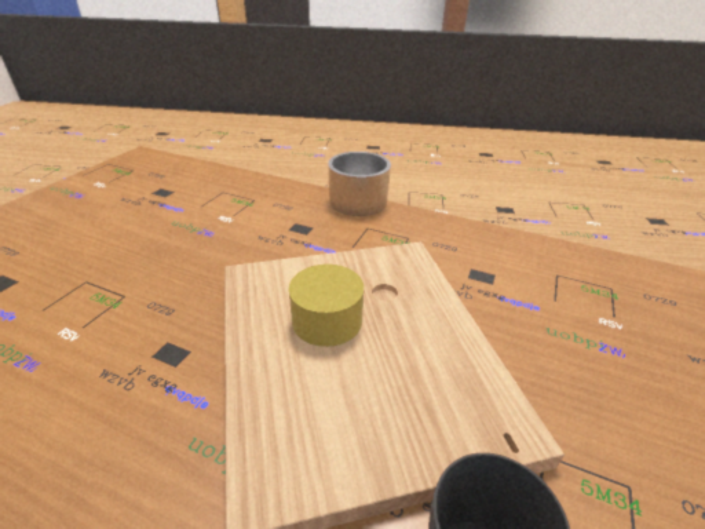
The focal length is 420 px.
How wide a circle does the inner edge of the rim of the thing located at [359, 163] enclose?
2 inches.
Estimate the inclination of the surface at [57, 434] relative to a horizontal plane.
0°.
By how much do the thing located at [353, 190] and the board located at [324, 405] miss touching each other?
3 inches.
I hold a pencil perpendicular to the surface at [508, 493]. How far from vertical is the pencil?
85°.
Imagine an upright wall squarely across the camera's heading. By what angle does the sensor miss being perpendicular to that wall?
53°.
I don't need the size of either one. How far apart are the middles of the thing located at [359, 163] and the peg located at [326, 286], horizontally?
8 inches.
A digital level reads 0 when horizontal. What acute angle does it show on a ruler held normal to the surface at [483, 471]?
2°.
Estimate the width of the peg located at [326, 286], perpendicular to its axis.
2 inches.
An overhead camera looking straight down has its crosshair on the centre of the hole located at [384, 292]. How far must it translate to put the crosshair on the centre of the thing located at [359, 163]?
7 inches.
